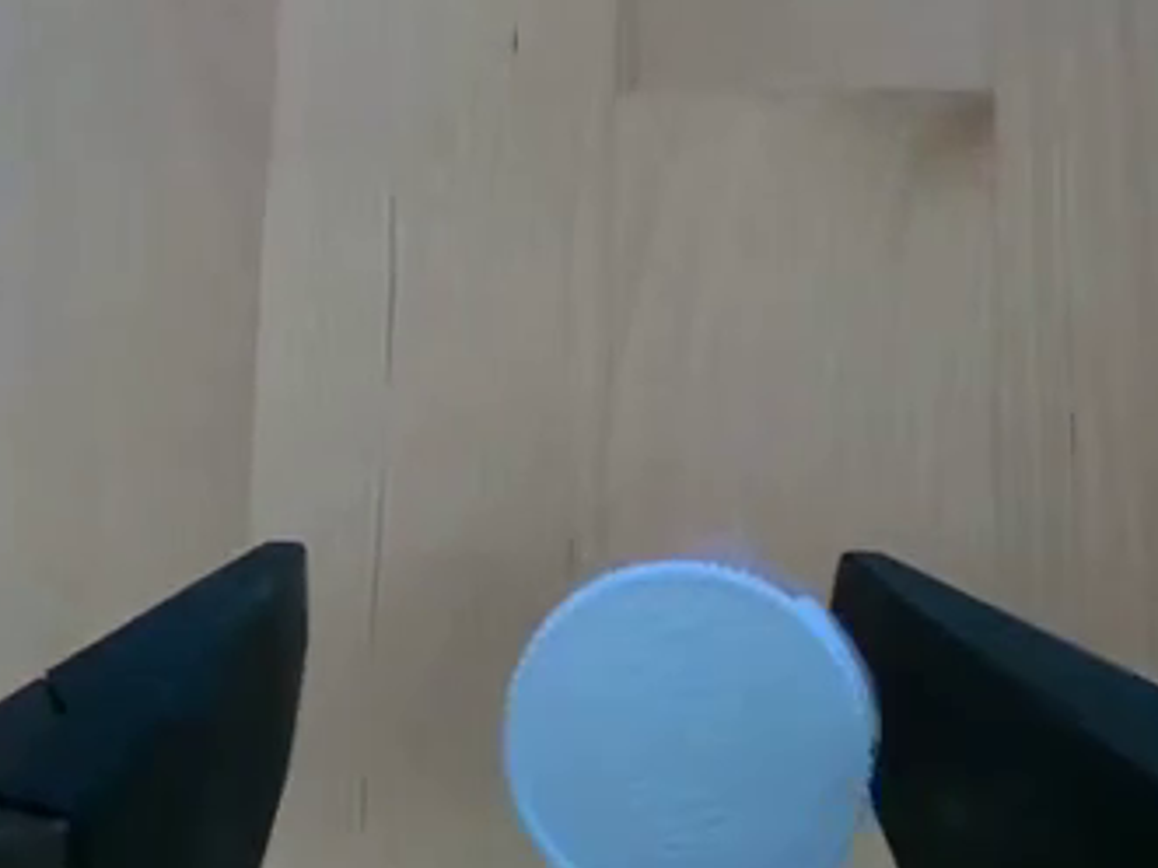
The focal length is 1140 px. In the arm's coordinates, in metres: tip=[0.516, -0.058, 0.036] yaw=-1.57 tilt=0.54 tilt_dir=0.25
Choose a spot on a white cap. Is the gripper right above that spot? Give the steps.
White cap: pixel (690, 694)
Spot straight below the gripper: (576, 606)
Error right in the image ≈ 0.010 m
Error up in the image ≈ -0.006 m
Image right, in the arm's axes = (cos(yaw), sin(yaw)) = (cos(-1.57), sin(-1.57)) = (0.001, -1.000)
Image up, in the arm's axes = (-sin(yaw), cos(yaw)) = (1.000, 0.001)
Move = error right × image right + error up × image up = 0.010 × (0.001, -1.000) + (-0.006) × (1.000, 0.001) = (-0.006, -0.010) m
New position = tip + move = (0.516, -0.058) + (-0.006, -0.010) = (0.510, -0.068) m
Length of the move = √((-0.006)² + (-0.010)²) = 0.012 m
Lined up (within 0.02 m)? 0.012 < 0.02, so yes
